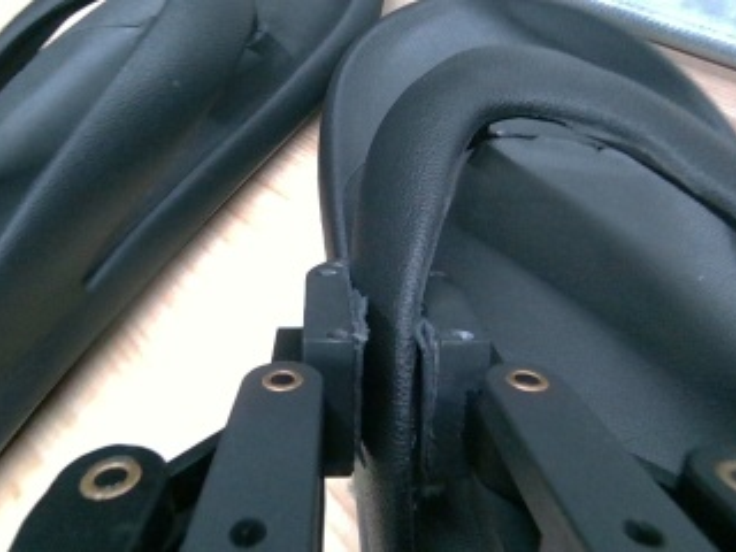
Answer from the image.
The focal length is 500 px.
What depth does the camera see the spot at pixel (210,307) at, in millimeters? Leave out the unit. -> 160
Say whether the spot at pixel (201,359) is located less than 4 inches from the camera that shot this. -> No
